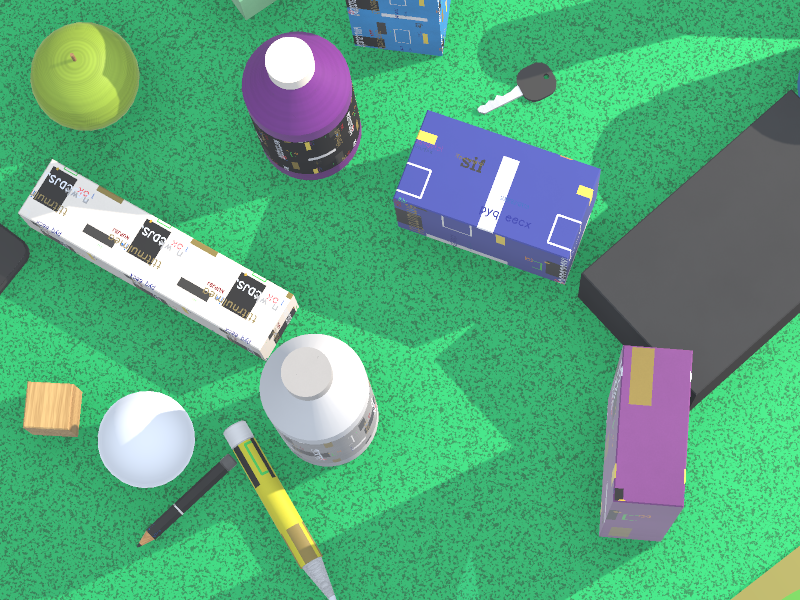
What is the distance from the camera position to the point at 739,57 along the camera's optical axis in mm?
1399

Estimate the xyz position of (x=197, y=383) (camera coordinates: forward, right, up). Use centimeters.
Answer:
(136.6, -13.5, -5.6)

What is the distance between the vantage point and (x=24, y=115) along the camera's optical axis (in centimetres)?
141.5

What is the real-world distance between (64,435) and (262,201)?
0.677 ft

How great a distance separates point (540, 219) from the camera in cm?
130.7

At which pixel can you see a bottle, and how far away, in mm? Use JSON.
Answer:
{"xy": [302, 105], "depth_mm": 1282}

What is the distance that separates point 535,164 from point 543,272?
8.1 centimetres

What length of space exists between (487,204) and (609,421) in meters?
0.159

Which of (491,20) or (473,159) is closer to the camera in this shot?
(473,159)

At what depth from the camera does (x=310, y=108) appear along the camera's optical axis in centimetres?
128.5

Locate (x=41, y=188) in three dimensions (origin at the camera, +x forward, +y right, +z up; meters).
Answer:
(1.363, -0.239, 0.074)

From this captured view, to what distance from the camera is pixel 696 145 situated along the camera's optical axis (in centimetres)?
138.6

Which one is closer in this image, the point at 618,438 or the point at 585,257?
the point at 618,438

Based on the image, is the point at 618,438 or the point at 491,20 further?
the point at 491,20

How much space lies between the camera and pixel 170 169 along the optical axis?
55.16 inches

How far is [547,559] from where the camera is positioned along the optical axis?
4.358ft

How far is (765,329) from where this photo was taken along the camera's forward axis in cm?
128.6

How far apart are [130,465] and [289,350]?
14.1cm

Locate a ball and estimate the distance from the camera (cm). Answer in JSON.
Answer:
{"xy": [146, 439], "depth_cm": 129.7}
